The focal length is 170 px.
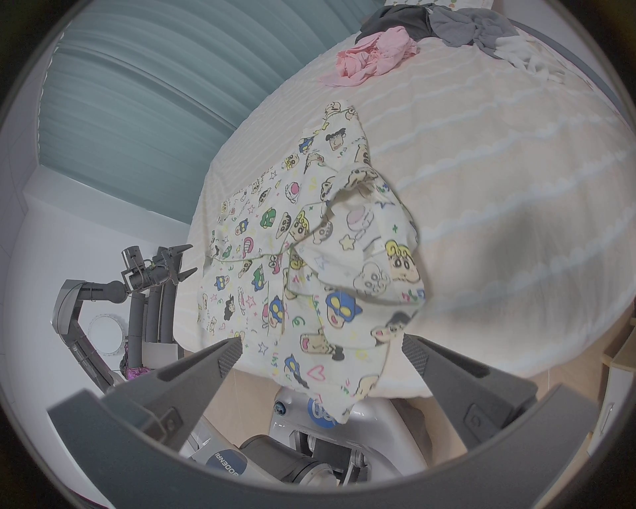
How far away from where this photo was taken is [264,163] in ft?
1.578

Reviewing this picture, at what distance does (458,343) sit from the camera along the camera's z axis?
0.400 ft

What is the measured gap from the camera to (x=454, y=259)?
0.472 ft

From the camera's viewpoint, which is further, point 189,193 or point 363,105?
point 189,193

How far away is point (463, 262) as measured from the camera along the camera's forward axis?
0.452 ft

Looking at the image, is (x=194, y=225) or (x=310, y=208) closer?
(x=310, y=208)

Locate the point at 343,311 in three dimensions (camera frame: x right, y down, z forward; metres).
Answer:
(0.027, 0.061, 0.176)

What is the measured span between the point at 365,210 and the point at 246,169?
559mm

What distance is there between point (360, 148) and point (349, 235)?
0.455 feet

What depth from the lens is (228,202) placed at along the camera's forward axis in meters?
0.549

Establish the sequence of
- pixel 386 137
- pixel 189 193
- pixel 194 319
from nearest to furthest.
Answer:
pixel 386 137 < pixel 194 319 < pixel 189 193

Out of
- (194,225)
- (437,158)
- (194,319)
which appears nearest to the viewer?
(437,158)

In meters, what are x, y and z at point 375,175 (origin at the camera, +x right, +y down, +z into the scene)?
(0.070, -0.096, 0.190)

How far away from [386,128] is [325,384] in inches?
15.44

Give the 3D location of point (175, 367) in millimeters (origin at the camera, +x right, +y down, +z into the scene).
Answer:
(-53, 42, 44)

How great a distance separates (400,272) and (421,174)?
130 mm

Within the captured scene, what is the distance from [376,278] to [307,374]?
0.155 meters

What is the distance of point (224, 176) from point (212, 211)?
0.717ft

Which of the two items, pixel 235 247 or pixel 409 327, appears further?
pixel 235 247

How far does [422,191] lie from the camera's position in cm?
17.9

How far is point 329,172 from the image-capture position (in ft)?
0.841

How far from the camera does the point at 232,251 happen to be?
16.98 inches

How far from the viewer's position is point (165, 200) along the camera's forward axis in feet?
5.389
